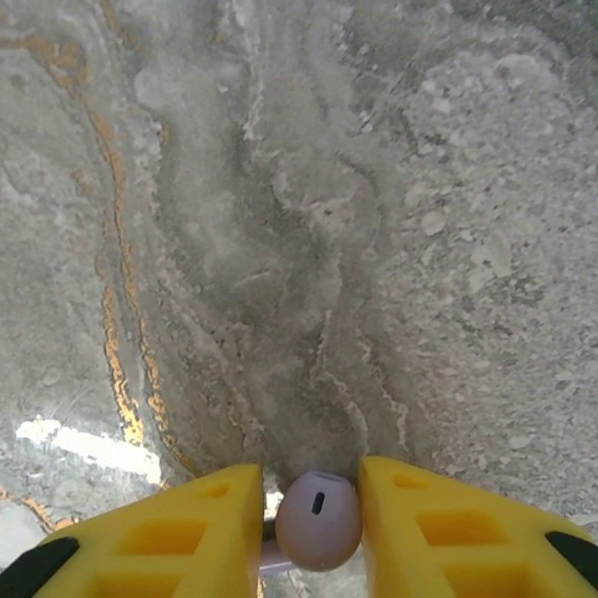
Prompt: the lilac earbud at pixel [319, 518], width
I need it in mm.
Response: The lilac earbud at pixel [319, 518]: about 15mm.

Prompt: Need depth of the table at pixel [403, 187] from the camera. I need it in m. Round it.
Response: The camera is 0.08m from the table at pixel [403, 187].

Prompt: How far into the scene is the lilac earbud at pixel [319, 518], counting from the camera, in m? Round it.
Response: Depth: 0.08m.

